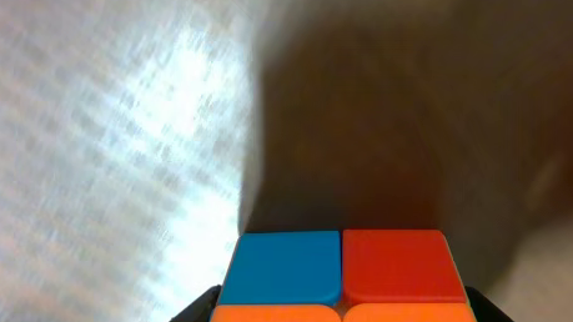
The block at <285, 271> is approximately 2.3 cm in width.
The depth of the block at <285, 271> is 8.3 cm.
